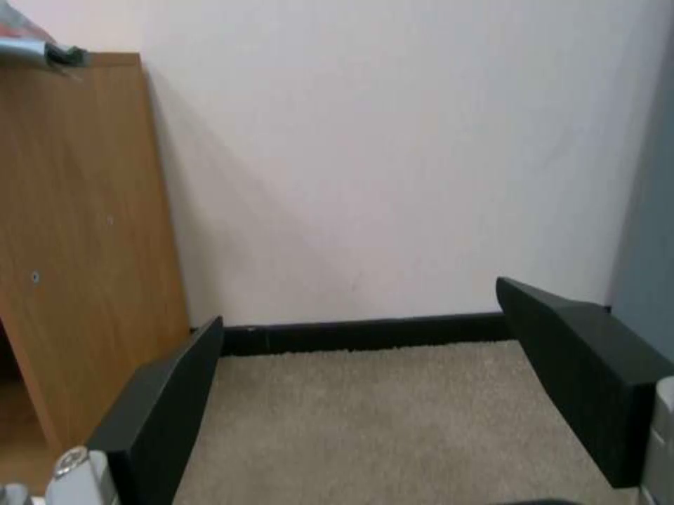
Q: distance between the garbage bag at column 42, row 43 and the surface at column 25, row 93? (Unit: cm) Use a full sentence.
The garbage bag at column 42, row 43 and the surface at column 25, row 93 sit about 7.2cm from each other.
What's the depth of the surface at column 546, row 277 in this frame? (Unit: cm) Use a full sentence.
The camera sees the surface at column 546, row 277 at a depth of 68.6cm.
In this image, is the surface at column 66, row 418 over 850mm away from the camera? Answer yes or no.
no
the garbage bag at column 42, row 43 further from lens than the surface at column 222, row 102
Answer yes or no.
no
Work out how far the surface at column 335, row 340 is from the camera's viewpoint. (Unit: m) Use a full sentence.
The surface at column 335, row 340 appears at a camera distance of 0.723m.
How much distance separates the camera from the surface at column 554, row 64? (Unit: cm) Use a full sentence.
The range from the camera to the surface at column 554, row 64 is 55.8cm.
